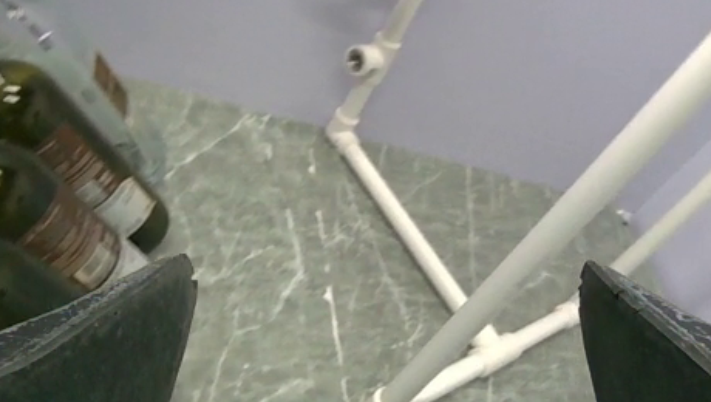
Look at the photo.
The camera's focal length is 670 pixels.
Query: How much more depth does point <631, 254> have than point <258, 302>? Measure in cm. Digits only.
Result: 10.6
Query: How far does the camera sit from point <432, 124>? Measure in cm. Digits only.
Result: 96.8
Query: Tell me the distance from the viewpoint to point <325, 155>. Measure in cm. Digits only.
Result: 90.7
Query: depth from camera for point <248, 85>
Measure in cm. Digits only.
Result: 87.9
Query: Estimate the distance from the camera to point <214, 194>. Measure in cm. Digits only.
Result: 77.2
Query: From where this photo was taken, how far away is point <527, 209>? Measure in cm. Digits only.
Result: 103.8
Query: Between point <258, 302> and point <248, 85>, how far is it? Measure in cm. Digits only.
Result: 31.3
